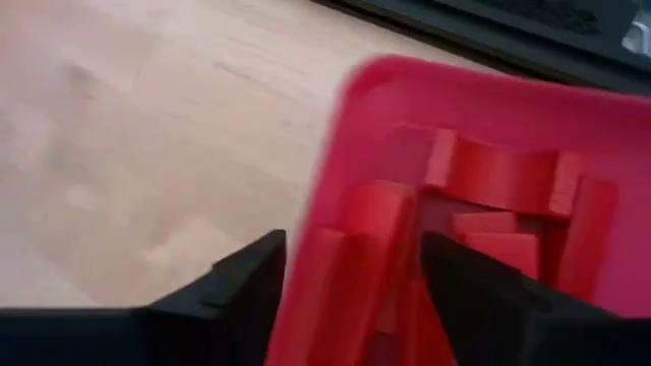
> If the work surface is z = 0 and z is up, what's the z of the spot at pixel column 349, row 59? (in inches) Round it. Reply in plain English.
Its height is 0 inches.
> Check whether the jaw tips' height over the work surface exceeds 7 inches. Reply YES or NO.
NO
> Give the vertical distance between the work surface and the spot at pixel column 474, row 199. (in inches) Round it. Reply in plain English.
Its height is 1 inch.
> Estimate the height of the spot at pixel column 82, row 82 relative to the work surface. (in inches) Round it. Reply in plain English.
It's 0 inches up.
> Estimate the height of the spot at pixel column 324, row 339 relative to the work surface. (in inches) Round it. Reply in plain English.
It's 2 inches up.
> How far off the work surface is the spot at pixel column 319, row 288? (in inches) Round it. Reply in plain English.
Its height is 2 inches.
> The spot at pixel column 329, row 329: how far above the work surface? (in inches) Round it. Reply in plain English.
Its height is 2 inches.
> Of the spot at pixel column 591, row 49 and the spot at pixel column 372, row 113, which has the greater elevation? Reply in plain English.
It's the spot at pixel column 372, row 113.
